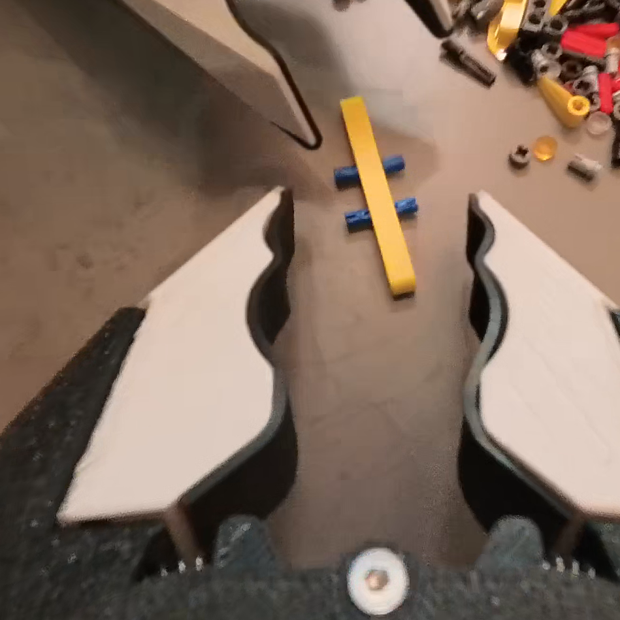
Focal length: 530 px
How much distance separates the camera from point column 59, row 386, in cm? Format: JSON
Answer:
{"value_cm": 8.7}
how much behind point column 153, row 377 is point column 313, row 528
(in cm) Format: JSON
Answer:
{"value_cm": 7.0}
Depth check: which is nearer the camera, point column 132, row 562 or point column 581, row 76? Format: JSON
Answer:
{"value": "point column 132, row 562"}
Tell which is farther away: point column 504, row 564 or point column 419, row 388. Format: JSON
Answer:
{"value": "point column 419, row 388"}
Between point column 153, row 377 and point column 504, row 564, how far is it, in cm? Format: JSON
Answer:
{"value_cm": 5.5}
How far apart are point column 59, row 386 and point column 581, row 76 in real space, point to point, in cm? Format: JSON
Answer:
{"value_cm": 18.2}
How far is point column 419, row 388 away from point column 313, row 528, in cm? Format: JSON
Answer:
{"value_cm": 4.8}
